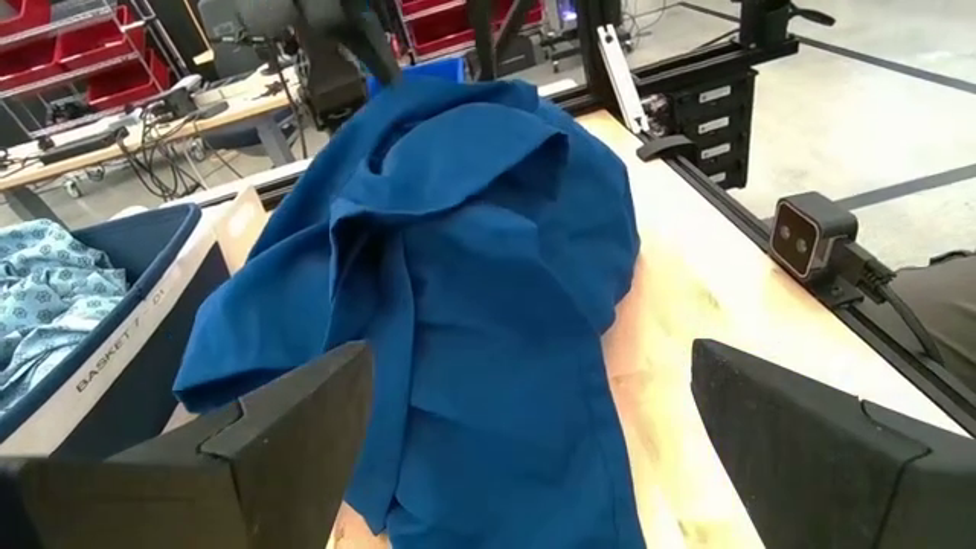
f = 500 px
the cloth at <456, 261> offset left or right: 27mm to the left
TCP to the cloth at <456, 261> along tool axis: 127mm
